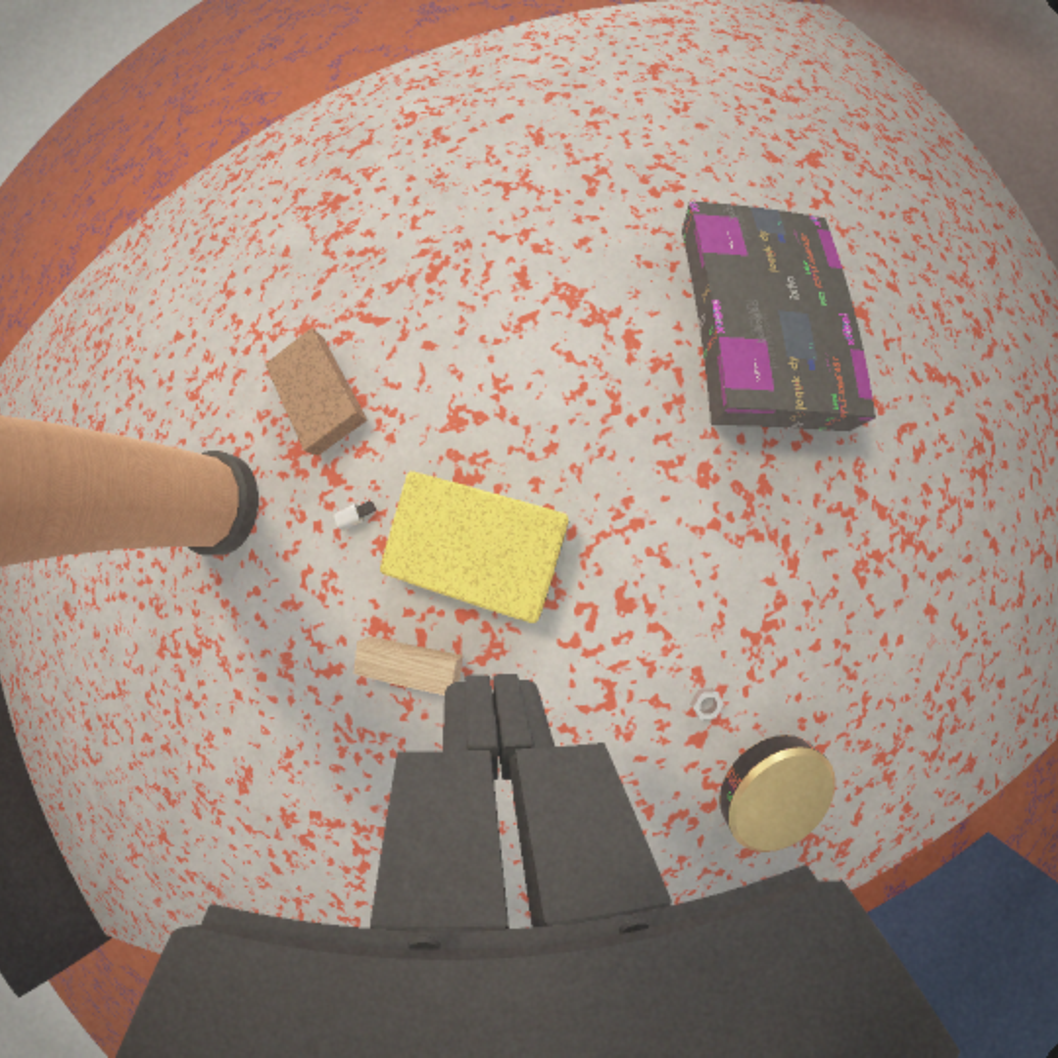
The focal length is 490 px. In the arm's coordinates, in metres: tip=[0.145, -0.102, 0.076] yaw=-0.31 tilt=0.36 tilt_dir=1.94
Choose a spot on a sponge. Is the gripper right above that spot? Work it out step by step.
Sponge: at (475, 545)
Where the gripper would land: (533, 623)
Offset right in the picture: about -0.034 m
Offset up in the picture: about 0.054 m
Picture right, in the arm's axes = (cos(yaw), sin(yaw)) = (cos(-0.31), sin(-0.31)) = (0.952, -0.305)
Picture up, in the arm's axes = (-sin(yaw), cos(yaw)) = (0.305, 0.952)
Move = offset right * picture right + offset up * picture up = -0.034 * (0.952, -0.305) + 0.054 * (0.305, 0.952) = (-0.016, 0.062) m
Goal = tip + move = (0.145, -0.102) + (-0.016, 0.062) = (0.129, -0.040) m
Length of the move = sqrt((-0.016)^2 + 0.062^2) = 0.064 m
Lined up (within 0.02 m)? 0.064 >= 0.02, so no
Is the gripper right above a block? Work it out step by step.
Block: at (406, 665)
Where the gripper would land: (533, 623)
Offset right in the picture: about -0.084 m
Offset up in the picture: about -0.026 m
Picture right, in the arm's axes = (cos(yaw), sin(yaw)) = (cos(-0.31), sin(-0.31)) = (0.952, -0.305)
Picture up, in the arm's axes = (-sin(yaw), cos(yaw)) = (0.305, 0.952)
Move = offset right * picture right + offset up * picture up = -0.084 * (0.952, -0.305) + (-0.026) * (0.305, 0.952) = (-0.088, 0.001) m
Goal = tip + move = (0.145, -0.102) + (-0.088, 0.001) = (0.057, -0.101) m
Length of the move = sqrt((-0.088)^2 + 0.001^2) = 0.088 m
Lined up (within 0.02 m)? 0.088 >= 0.02, so no
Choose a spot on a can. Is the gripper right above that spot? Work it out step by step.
Can: at (776, 792)
Where the gripper would land: (533, 623)
Offset right in the picture: about 0.172 m
Offset up in the picture: about -0.120 m
Picture right, in the arm's axes = (cos(yaw), sin(yaw)) = (cos(-0.31), sin(-0.31)) = (0.952, -0.305)
Picture up, in the arm's axes = (-sin(yaw), cos(yaw)) = (0.305, 0.952)
Move = offset right * picture right + offset up * picture up = 0.172 * (0.952, -0.305) + (-0.120) * (0.305, 0.952) = (0.127, -0.167) m
Goal = tip + move = (0.145, -0.102) + (0.127, -0.167) = (0.272, -0.269) m
Length of the move = sqrt(0.127^2 + (-0.167)^2) = 0.210 m
Lined up (within 0.02 m)? 0.210 >= 0.02, so no
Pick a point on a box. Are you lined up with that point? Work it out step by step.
Box: at (314, 392)
Where the gripper would land: (533, 623)
Offset right in the picture: about -0.156 m
Offset up in the picture: about 0.173 m
Picture right, in the arm's axes = (cos(yaw), sin(yaw)) = (cos(-0.31), sin(-0.31)) = (0.952, -0.305)
Picture up, in the arm's axes = (-sin(yaw), cos(yaw)) = (0.305, 0.952)
Move = offset right * picture right + offset up * picture up = -0.156 * (0.952, -0.305) + 0.173 * (0.305, 0.952) = (-0.096, 0.212) m
Goal = tip + move = (0.145, -0.102) + (-0.096, 0.212) = (0.049, 0.110) m
Length of the move = sqrt((-0.096)^2 + 0.212^2) = 0.233 m
Lined up (within 0.02 m)? 0.233 >= 0.02, so no
